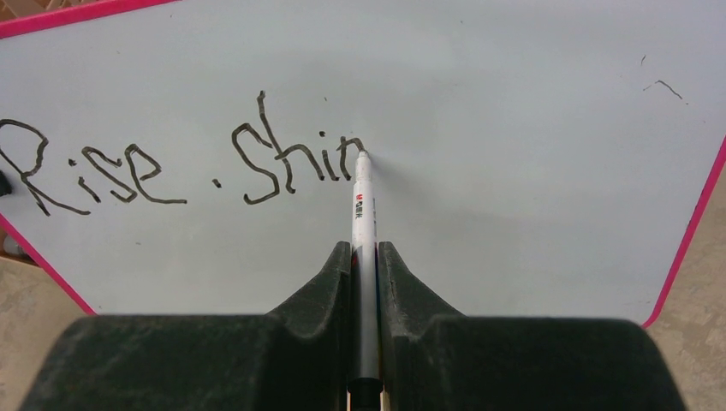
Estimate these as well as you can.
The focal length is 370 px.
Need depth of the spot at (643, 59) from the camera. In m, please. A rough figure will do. roughly 0.17 m
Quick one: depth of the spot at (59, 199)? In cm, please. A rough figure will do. roughly 20 cm
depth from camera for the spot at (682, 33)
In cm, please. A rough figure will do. roughly 17 cm
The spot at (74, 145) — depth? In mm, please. roughly 187 mm
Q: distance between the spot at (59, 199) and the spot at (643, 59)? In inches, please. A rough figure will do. roughly 12 in
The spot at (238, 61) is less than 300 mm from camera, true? yes
